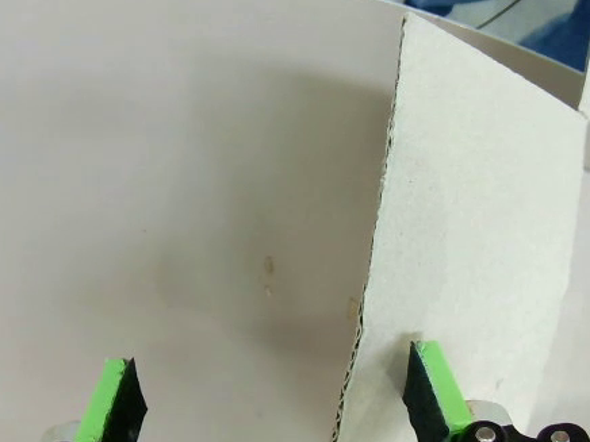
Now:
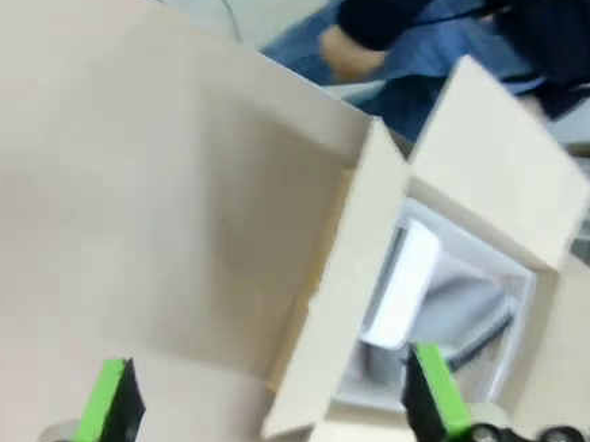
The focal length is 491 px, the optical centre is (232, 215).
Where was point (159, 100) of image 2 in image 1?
[118, 92]
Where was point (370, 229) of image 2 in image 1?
[533, 254]
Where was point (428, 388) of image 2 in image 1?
on the gripper
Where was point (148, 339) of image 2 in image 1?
out of view
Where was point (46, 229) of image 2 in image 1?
out of view
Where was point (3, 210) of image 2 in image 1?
out of view
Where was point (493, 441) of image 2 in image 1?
on the gripper
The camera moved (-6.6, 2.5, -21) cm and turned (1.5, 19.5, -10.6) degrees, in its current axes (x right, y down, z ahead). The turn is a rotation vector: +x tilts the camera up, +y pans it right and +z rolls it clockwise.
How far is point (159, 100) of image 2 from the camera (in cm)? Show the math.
In image 1: (118, 92)
Lens distortion: small
Without the rotation = (118, 92) rotated by (-1.5, -19.5, 10.6) degrees = (-50, 51)
Shift in x = -50 - 159 = -209 px
Pixels from centre = -50 - 232 = -282 px
Depth = (focal length × move right - pixels from centre × move ahead) / shift = (491 × (-6.6) - (-282) × (-21)) / (-209) = (-3240.6 - 5922) / (-209) = -9162.6 / (-209) = 43.8 cm
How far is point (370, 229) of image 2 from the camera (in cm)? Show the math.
In image 1: (533, 254)
Lens distortion: too large to triangulate
Depth by eye ≈ 41.0 cm
